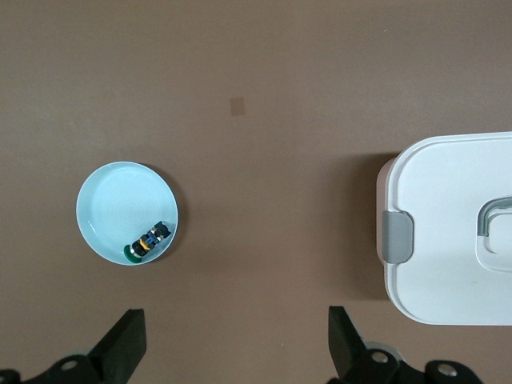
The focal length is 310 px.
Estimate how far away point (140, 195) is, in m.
0.551
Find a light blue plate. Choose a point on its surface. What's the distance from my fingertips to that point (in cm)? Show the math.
Where the fingertips would meet: pixel (239, 312), depth ≈ 16.4 cm
Light blue plate: pixel (123, 199), depth ≈ 55.5 cm
Ahead = object depth - fingertip depth = 55.5 - 16.4 = 39.1 cm
Right of the fingertips ≈ -23.2 cm
Down from the fingertips ≈ -5.5 cm
Total distance = √(ahead² + right² + down²) = √(39.1² + (-23.2)² + (-5.5)²) = 45.8 cm
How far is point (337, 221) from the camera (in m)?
0.530
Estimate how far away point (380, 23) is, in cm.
48.5
